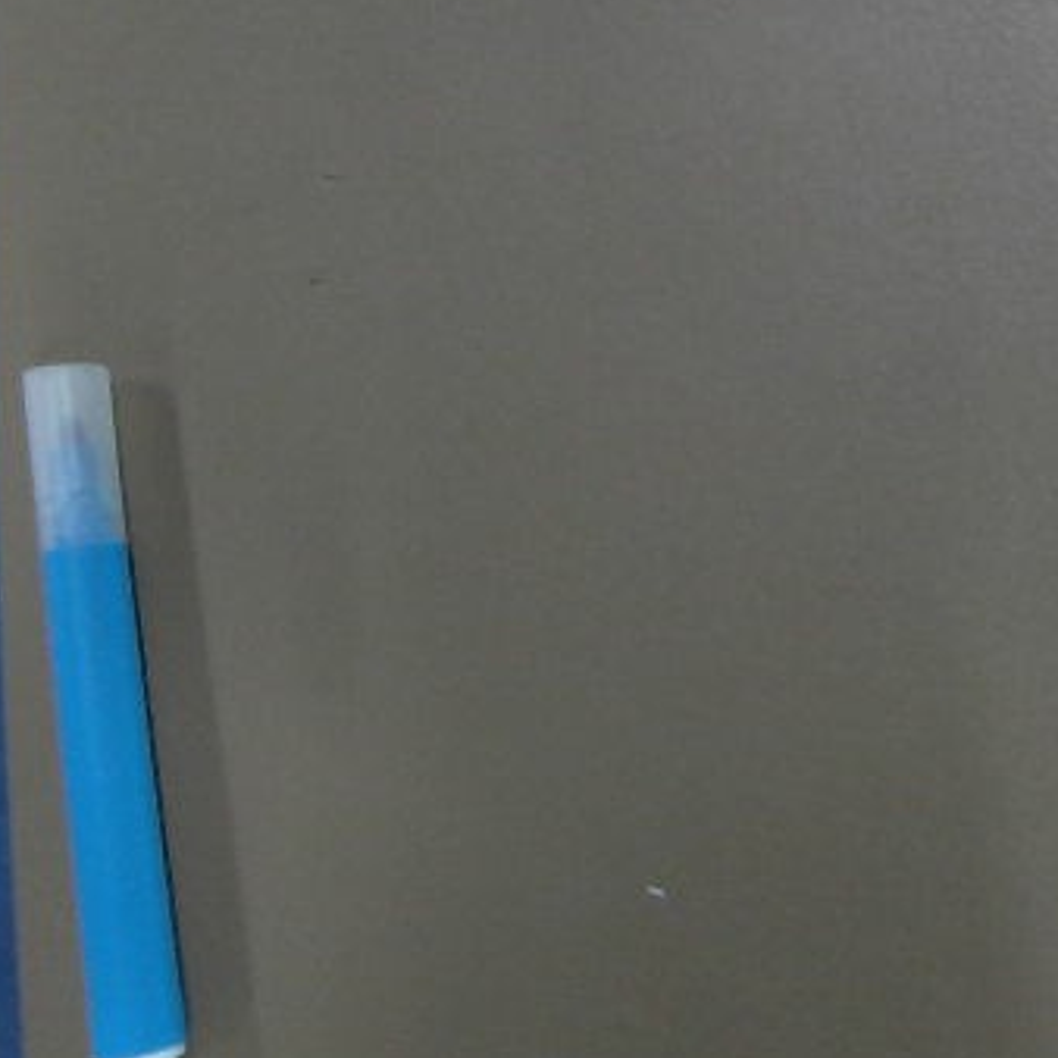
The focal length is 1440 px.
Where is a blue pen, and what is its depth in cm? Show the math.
Position in the image: (70, 408)
Edges: (59, 733), (150, 723)
Apparent span = √((150 − 59)² + (733 − 723)²) = 92 px
Real span ≈ 1.6 cm
Depth = focal length × real span / apparent span = 1440 × 1.6 / 92 = 25.0 cm
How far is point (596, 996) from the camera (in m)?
0.25
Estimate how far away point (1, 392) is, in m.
0.29
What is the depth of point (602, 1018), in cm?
25.3
